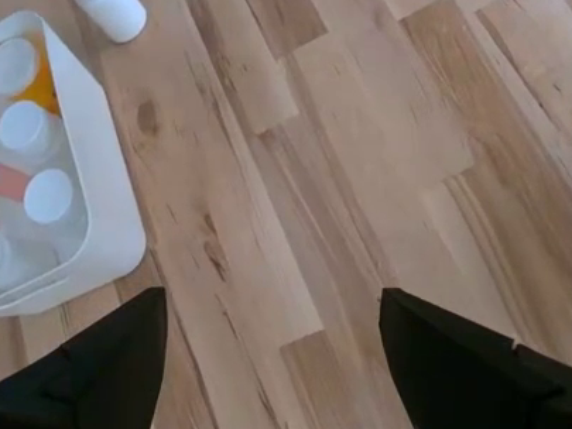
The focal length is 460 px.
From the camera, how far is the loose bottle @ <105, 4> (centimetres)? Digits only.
34.0
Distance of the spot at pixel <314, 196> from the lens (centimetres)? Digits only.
31.4
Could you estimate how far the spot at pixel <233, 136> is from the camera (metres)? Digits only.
0.339
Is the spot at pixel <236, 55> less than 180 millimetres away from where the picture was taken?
no
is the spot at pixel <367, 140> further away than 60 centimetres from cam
no
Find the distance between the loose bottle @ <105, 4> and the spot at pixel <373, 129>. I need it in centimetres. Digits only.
22.3
